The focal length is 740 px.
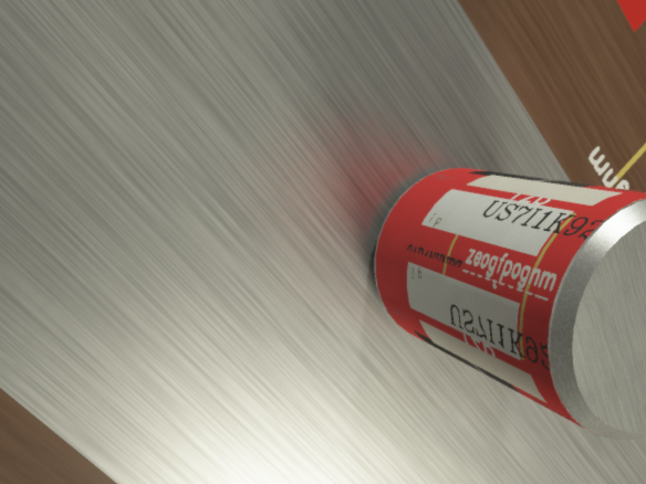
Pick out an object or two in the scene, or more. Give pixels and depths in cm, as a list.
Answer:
- can (551, 291): 20.6 cm

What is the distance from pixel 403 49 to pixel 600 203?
0.109 m

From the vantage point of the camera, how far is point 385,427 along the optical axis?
0.316 metres

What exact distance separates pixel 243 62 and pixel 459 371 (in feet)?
0.538

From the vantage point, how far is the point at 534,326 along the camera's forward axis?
8.26 inches

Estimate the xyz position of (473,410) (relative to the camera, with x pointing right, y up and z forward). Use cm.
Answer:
(6.8, -7.6, 33.5)

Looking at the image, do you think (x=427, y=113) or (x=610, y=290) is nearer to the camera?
(x=610, y=290)

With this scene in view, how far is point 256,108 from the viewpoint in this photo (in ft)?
0.881

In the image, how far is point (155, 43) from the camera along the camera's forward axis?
0.820 ft

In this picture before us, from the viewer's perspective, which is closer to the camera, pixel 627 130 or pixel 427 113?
pixel 427 113

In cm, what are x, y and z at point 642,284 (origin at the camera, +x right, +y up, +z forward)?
(8.9, -1.2, 20.9)

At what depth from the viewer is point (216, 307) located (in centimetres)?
27.5

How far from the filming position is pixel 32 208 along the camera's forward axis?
24.2cm

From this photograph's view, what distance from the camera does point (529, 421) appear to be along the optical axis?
13.77 inches

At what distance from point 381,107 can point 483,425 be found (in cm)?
15.4

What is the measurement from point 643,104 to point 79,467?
0.289 metres

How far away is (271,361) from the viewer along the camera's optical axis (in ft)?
0.947
